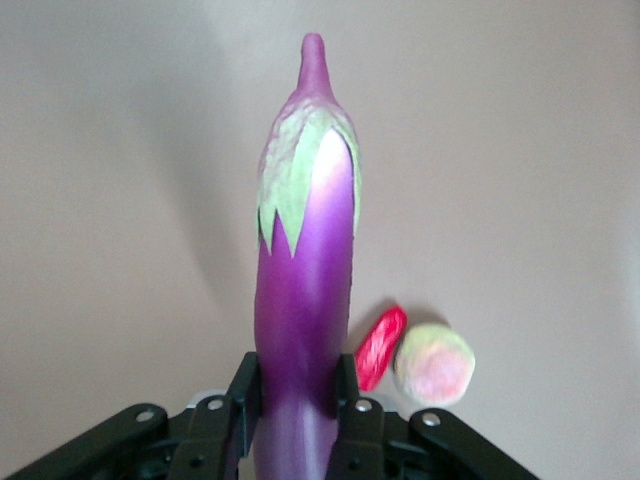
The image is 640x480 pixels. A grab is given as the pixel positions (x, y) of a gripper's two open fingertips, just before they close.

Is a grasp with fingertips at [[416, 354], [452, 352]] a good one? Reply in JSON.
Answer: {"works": false, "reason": "too_narrow"}

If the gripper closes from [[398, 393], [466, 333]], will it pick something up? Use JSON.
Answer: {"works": true}

